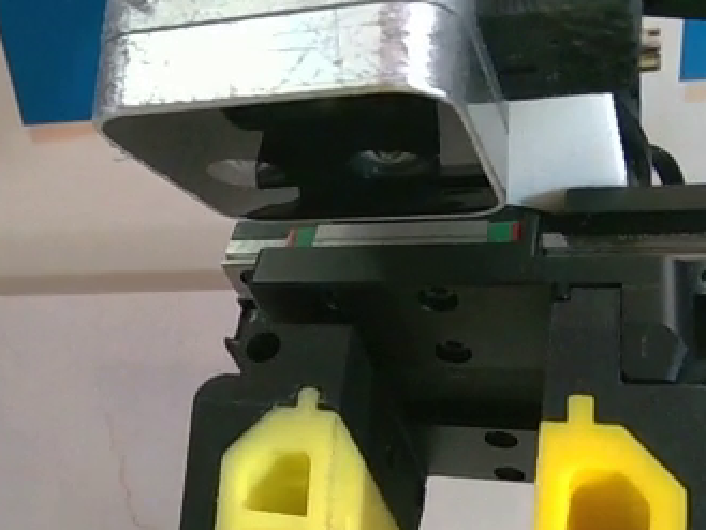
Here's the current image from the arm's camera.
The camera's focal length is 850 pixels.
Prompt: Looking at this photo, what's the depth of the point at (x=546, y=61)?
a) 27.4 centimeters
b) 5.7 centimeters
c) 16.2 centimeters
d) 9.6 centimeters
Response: d) 9.6 centimeters

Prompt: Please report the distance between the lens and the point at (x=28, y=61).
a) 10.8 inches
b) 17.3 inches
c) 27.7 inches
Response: c) 27.7 inches

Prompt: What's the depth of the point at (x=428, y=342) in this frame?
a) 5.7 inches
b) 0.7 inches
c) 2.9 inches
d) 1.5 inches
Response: a) 5.7 inches

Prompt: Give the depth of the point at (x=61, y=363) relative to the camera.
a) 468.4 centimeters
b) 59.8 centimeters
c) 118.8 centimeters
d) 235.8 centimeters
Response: b) 59.8 centimeters

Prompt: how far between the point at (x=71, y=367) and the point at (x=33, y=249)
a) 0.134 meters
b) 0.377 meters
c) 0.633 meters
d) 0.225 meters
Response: d) 0.225 meters

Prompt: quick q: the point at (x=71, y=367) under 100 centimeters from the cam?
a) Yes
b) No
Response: a) Yes

